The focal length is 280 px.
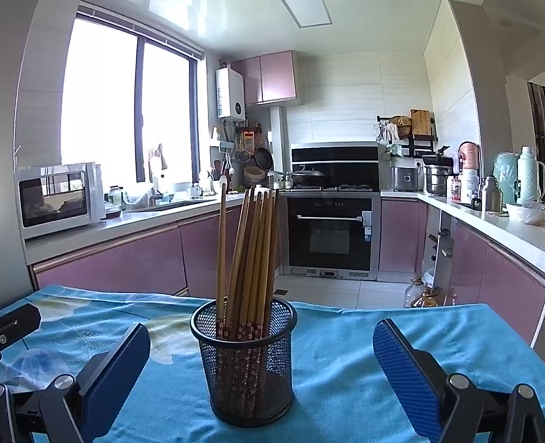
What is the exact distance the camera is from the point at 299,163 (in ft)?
9.236

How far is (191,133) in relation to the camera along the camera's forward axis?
7.981ft

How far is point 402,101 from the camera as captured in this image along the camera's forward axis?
2454 millimetres

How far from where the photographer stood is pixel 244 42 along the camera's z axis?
228.7 cm

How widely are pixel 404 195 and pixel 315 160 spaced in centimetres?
99.7

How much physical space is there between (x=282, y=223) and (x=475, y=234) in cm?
181.9

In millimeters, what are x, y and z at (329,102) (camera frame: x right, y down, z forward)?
(608, -1272, 2722)

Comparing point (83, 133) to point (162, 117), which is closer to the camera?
point (83, 133)

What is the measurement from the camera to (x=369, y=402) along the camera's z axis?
0.696 feet

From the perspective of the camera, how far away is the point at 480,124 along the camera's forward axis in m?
1.255

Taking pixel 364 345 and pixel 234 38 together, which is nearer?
pixel 364 345

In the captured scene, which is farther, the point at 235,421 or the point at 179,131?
the point at 179,131

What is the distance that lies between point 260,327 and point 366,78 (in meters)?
2.996

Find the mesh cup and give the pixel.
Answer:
(244, 369)

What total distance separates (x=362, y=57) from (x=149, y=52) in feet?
6.909

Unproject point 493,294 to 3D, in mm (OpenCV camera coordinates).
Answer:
(676, 198, 615)

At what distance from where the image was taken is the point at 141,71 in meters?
1.721

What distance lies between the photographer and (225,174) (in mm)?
2529
